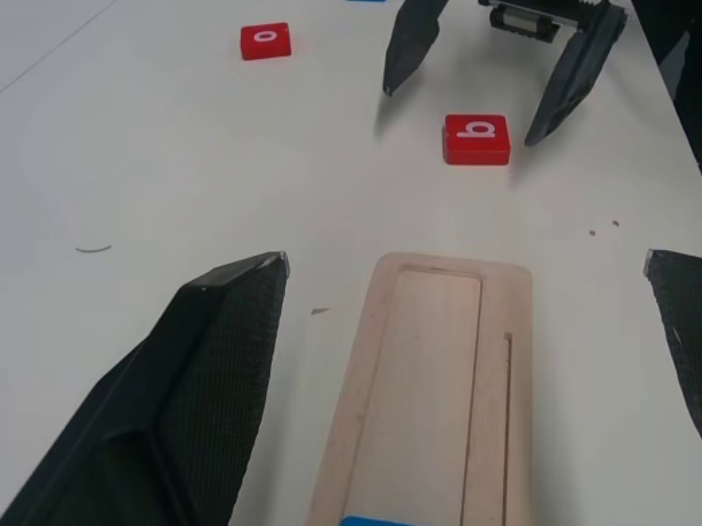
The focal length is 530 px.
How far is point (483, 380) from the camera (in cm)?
17.2
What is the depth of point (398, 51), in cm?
25.2
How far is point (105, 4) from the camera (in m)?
0.403
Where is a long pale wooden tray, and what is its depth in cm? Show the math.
Pixel: (429, 445)
Edge pixels: (339, 397), (531, 397)
Span in pixels = 531 - 339 = 192 px
Actual span ≈ 6.1 cm
Depth = focal length × actual span / span in pixels = 530 × 6.1 / 192 = 16.8 cm
